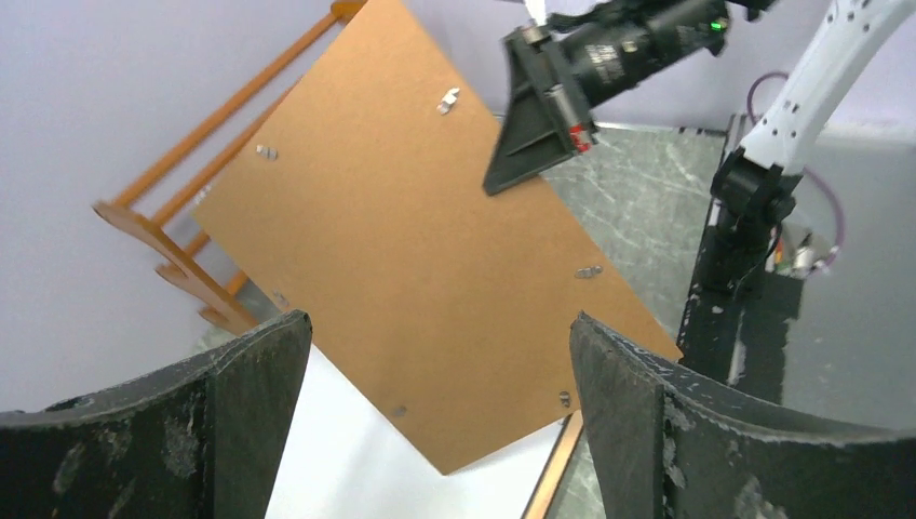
[request] how far the small metal clip seen at column 449, row 97 from gripper fingers
Roughly is fine. Use a full sentence.
[reply] The distance from the fingertips to the small metal clip seen at column 449, row 97 is 27 cm.
